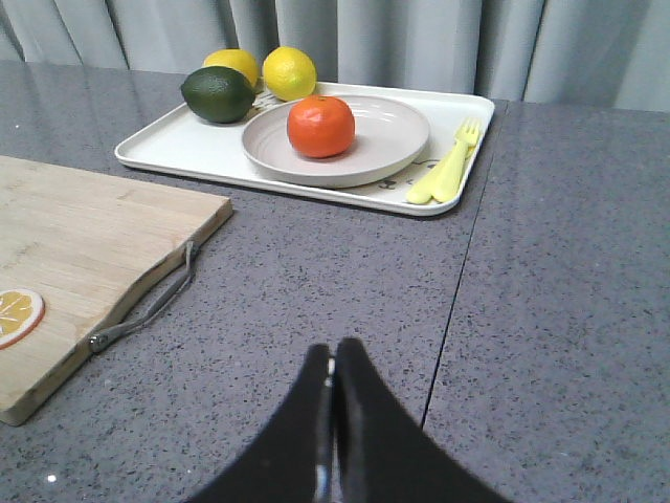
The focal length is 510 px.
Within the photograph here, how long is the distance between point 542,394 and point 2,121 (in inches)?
30.54

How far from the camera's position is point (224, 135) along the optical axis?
0.617 metres

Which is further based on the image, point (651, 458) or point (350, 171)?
point (350, 171)

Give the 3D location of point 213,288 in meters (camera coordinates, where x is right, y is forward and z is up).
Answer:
(-0.094, 0.386, -0.036)

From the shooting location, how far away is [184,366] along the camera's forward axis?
327 mm

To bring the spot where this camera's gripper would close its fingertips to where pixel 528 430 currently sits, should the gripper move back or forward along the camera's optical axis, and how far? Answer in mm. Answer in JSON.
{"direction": "forward", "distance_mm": 157}

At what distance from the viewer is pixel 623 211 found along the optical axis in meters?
0.428

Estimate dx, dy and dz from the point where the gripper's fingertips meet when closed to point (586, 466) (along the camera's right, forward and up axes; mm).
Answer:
(122, 138, -80)

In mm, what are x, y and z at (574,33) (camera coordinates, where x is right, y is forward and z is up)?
(265, 583, 234)

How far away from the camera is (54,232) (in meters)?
0.447

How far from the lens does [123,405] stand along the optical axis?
0.309m

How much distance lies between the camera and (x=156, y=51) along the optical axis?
82.3 cm

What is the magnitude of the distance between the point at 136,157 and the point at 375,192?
0.935ft

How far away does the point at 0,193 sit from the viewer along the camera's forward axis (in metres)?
0.514

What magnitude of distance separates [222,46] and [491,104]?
0.420m

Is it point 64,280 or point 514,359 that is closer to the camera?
point 514,359

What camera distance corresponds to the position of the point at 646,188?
453mm

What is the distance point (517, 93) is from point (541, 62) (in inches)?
2.04

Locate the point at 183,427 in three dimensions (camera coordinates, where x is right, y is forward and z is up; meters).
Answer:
(-0.088, 0.293, -0.106)

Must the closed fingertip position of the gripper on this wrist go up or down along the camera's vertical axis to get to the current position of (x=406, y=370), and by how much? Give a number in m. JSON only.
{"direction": "down", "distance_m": 0.047}

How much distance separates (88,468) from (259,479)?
0.858ft

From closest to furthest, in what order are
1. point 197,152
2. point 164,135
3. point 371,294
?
point 371,294, point 197,152, point 164,135

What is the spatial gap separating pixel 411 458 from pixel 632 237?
0.395 meters

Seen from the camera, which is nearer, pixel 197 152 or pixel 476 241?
pixel 476 241

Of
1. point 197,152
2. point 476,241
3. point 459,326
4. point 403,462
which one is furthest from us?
point 197,152

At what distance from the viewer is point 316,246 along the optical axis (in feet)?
1.379

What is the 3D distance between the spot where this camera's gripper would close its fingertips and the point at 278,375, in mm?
207
